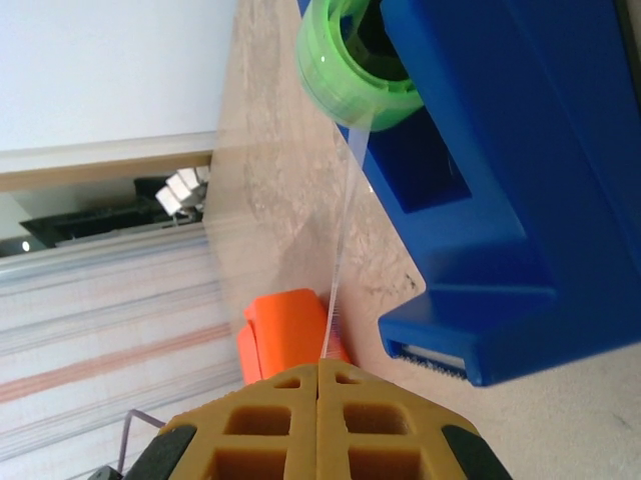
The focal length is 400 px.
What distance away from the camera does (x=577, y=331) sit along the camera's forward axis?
9.3 centimetres

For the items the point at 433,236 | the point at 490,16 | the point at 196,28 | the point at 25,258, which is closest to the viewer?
the point at 490,16

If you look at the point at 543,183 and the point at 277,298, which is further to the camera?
the point at 277,298

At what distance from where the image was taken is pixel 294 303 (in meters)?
0.286

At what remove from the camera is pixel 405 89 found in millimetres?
97

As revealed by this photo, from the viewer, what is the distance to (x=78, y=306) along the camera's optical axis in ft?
2.750

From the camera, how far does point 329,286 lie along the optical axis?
32.8 centimetres

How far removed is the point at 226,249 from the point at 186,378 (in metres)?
0.339

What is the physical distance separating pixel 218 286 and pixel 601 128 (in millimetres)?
912

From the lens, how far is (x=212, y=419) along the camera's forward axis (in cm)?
6.6

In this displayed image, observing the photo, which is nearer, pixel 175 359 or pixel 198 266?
pixel 175 359

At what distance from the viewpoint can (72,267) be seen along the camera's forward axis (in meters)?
0.855

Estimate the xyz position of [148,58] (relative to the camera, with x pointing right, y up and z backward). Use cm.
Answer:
(-21.3, 22.6, -49.2)

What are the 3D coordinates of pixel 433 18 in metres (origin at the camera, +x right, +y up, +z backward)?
(0.025, 0.047, -0.084)

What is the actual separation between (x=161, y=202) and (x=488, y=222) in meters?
3.508

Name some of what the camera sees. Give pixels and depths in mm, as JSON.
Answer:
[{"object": "green roll", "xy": [351, 70], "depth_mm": 95}]

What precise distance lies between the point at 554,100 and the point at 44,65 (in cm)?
55.1

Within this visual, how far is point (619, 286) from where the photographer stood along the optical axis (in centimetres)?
9.5
